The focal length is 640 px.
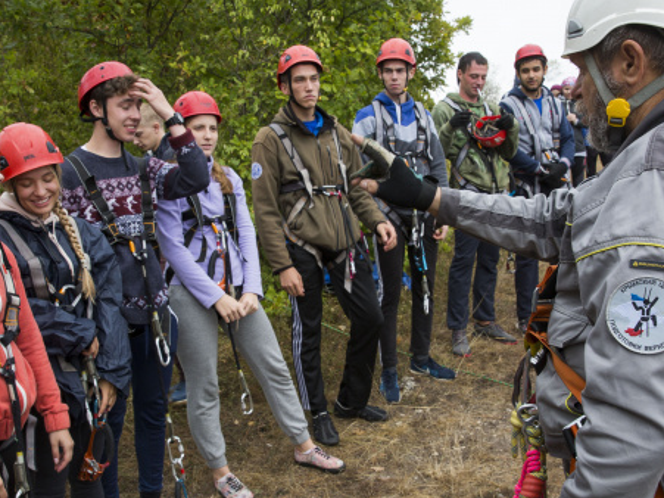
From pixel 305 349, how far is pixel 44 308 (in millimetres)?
2186

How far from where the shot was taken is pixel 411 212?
17.9 feet

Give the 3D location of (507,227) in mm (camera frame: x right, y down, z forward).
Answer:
(602, -72, 2232)

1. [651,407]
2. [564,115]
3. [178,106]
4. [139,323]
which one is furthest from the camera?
[564,115]

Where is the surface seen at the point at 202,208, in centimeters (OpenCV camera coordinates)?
(-79, -24, 390)

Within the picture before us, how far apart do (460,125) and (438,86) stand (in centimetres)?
249

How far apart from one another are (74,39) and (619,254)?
198 inches

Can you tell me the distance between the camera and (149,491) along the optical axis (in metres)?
3.77

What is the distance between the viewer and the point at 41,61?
19.3 ft

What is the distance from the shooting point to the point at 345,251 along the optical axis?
4648 mm

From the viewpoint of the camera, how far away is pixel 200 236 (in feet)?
12.7

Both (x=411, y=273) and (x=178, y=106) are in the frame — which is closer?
(x=178, y=106)

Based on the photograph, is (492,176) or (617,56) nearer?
(617,56)

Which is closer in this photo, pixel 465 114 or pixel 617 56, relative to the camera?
pixel 617 56

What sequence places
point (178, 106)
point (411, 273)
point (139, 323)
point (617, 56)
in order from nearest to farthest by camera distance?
point (617, 56), point (139, 323), point (178, 106), point (411, 273)

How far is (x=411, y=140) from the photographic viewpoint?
542 cm

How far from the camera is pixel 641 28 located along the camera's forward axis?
1.70 metres

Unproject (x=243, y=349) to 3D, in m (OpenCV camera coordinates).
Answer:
(-0.57, 0.65, 4.10)

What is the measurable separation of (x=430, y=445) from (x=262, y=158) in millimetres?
2390

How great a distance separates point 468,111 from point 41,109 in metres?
3.81

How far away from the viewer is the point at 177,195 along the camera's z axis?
3.59 metres

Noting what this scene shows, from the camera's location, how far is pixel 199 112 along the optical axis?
414 centimetres

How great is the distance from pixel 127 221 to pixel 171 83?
2.55 metres
